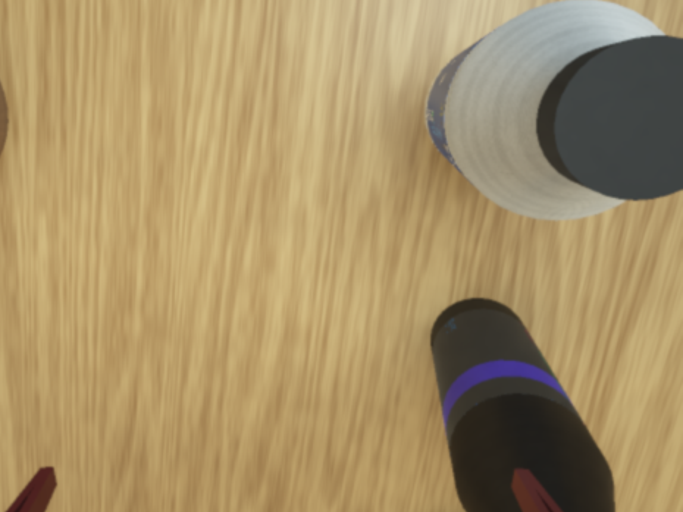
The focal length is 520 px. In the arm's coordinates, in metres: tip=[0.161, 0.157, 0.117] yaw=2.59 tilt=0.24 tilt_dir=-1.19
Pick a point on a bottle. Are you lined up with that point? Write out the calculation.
Bottle: at (520, 430)
Where the gripper would land: (345, 251)
Error right in the picture ≈ 0.062 m
Error up in the picture ≈ -0.022 m
Picture right, in the arm's axes = (cos(yaw), sin(yaw)) = (cos(2.59), sin(2.59)) = (-0.852, 0.524)
Picture up, in the arm's axes = (-sin(yaw), cos(yaw)) = (-0.524, -0.852)
Move = error right * picture right + error up * picture up = 0.062 * (-0.852, 0.524) + (-0.022) * (-0.524, -0.852) = (-0.041, 0.051) m
Goal = tip + move = (0.161, 0.157) + (-0.041, 0.051) = (0.120, 0.208) m
Length of the move = sqrt((-0.041)^2 + 0.051^2) = 0.065 m
Lined up (within 0.02 m)? 0.065 >= 0.02, so no
